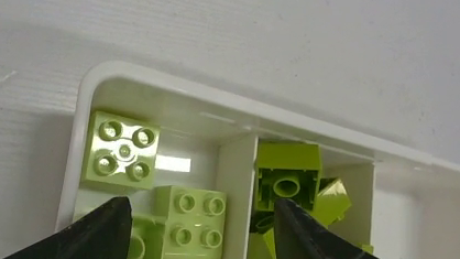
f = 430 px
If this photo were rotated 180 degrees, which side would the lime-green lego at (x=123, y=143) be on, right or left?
Right
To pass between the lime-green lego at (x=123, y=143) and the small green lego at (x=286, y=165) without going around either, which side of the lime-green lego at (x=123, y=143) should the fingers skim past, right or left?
Right
